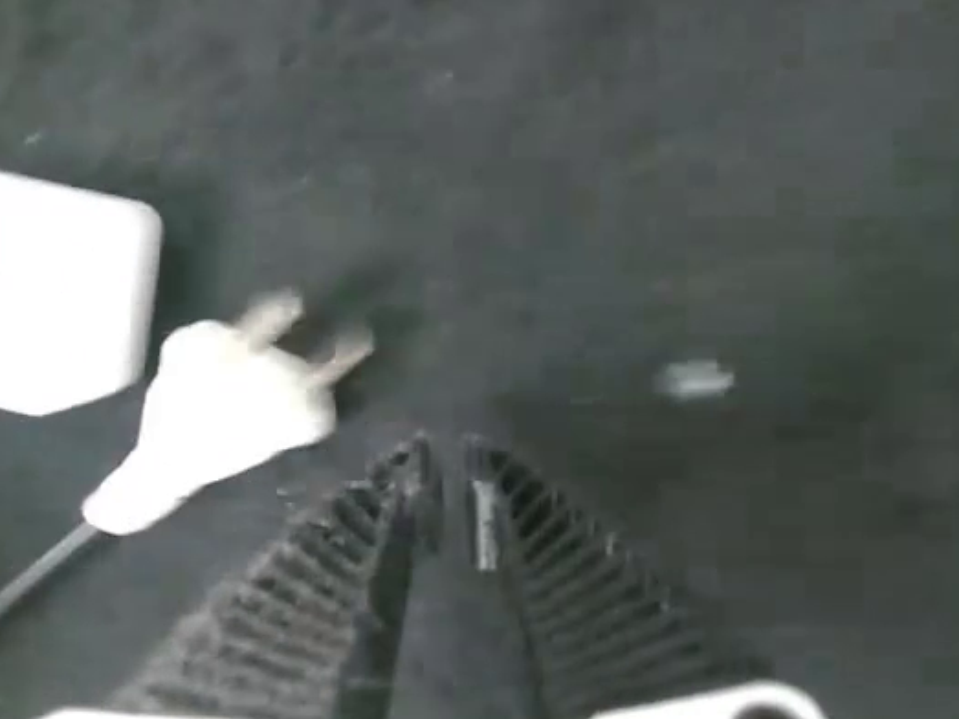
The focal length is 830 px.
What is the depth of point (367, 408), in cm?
13.4
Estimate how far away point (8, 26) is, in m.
0.12
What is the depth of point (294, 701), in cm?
8.3
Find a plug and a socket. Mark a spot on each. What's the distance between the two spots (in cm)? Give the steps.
Plug: at (228, 402), depth ≈ 12.8 cm
Socket: at (33, 290), depth ≈ 11.9 cm
Gap across the image ≈ 2.9 cm
Depth gap = 12.8 − 11.9 = 0.9 cm
Distance = √(gap across the image² + depth gap²) = √(2.9² + 0.9²) = 3.0 cm
